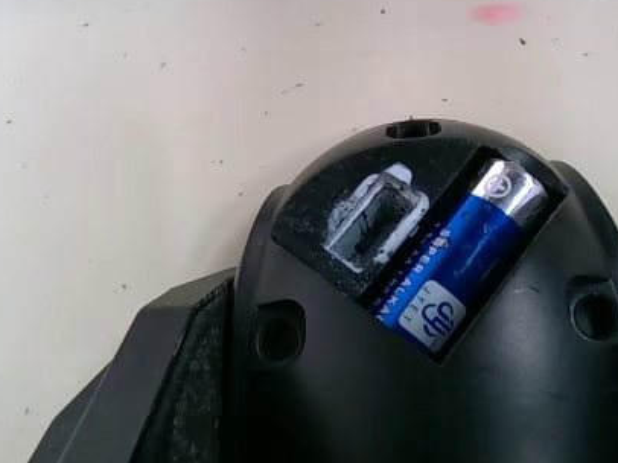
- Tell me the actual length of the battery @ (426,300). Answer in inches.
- Around 1.1 in long.
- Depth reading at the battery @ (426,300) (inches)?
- 3.1 in.
